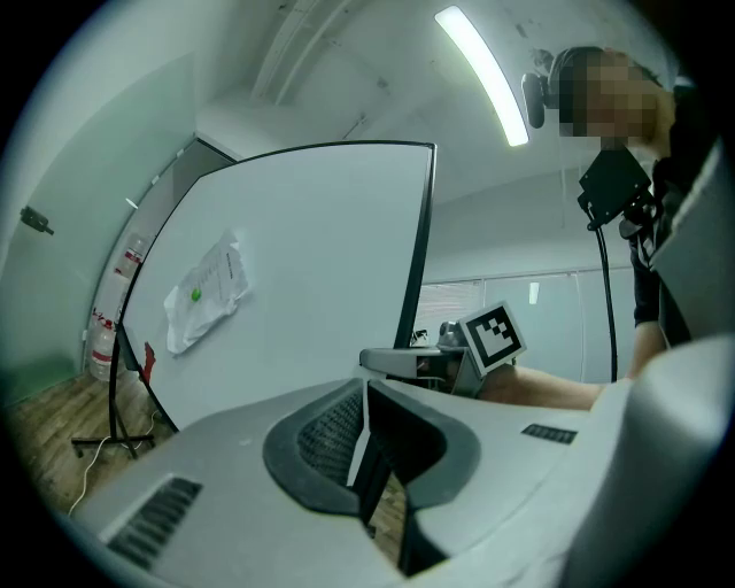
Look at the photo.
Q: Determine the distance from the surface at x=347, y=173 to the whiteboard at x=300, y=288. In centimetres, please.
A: 29.3
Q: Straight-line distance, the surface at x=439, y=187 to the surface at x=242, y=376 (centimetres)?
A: 295.7
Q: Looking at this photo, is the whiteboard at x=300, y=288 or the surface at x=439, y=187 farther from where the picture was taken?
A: surface at x=439, y=187
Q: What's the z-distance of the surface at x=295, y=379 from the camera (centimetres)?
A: 23.6
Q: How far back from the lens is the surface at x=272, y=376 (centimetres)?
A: 24.2
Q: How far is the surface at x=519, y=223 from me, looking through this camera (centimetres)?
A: 166.9
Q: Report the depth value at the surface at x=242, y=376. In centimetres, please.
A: 24.8
